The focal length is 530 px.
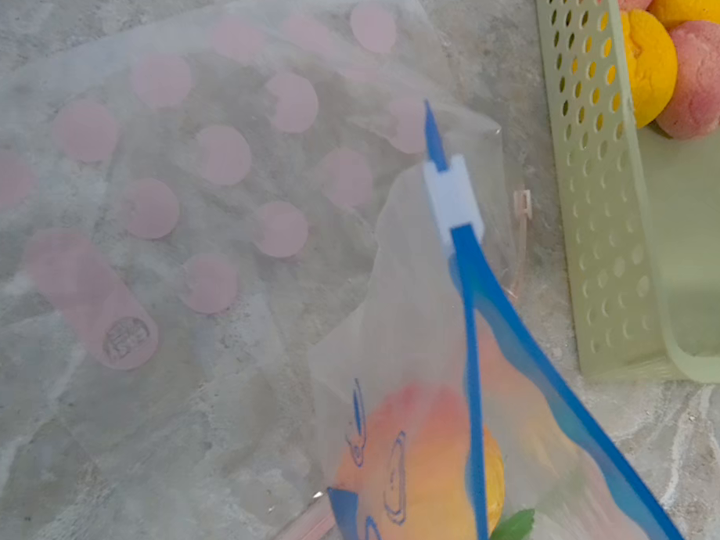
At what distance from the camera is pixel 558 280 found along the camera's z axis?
283mm

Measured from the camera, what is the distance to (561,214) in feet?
0.975

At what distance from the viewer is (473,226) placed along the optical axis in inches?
3.38

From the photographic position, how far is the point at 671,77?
279 mm

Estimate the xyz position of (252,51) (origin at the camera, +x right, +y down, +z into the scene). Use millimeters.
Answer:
(-47, -98, 291)

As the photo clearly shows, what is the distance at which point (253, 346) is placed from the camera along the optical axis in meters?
0.250

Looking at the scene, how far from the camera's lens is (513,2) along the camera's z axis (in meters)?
0.344

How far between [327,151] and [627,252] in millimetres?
153

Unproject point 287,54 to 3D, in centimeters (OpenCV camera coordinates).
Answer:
(-3.1, -9.9, 29.4)

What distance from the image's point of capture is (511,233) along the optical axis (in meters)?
0.287

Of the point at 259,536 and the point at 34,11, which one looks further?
the point at 34,11

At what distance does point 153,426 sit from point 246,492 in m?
0.044

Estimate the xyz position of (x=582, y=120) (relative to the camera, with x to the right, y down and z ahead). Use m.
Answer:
(0.121, -0.076, 0.275)

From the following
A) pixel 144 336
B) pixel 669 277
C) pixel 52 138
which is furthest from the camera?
pixel 669 277

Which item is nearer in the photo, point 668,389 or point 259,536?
point 259,536

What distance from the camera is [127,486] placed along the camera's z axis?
226 mm

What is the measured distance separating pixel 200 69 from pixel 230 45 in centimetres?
1.9

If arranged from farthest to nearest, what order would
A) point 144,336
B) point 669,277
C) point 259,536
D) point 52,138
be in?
point 669,277
point 52,138
point 144,336
point 259,536

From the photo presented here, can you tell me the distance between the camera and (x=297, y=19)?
0.302 meters

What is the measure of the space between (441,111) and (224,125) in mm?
110

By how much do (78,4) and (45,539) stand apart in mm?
215

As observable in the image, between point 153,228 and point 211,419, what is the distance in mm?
82
